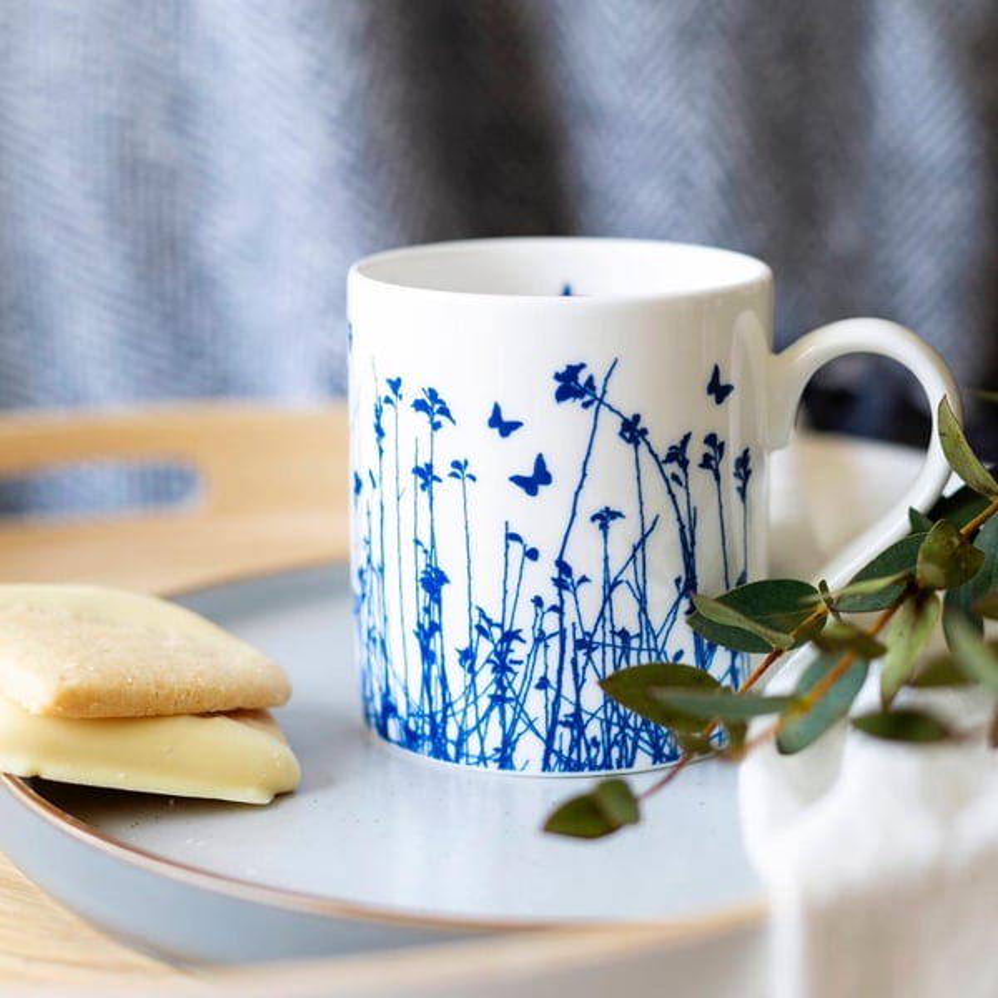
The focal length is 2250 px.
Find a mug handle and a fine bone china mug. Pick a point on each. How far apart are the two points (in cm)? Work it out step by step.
Mug handle: pixel (933, 391), depth ≈ 42.2 cm
Fine bone china mug: pixel (568, 483), depth ≈ 40.3 cm
Gap in the image plane ≈ 7.1 cm
Depth gap = 42.2 − 40.3 = 1.9 cm
Total distance = √(gap in the image plane² + depth gap²) = √(7.1² + 1.9²) = 7.3 cm
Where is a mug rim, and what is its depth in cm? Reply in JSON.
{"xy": [498, 247], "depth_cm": 46.9}
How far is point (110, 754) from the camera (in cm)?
38.2
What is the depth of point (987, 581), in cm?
38.5
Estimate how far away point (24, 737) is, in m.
0.377
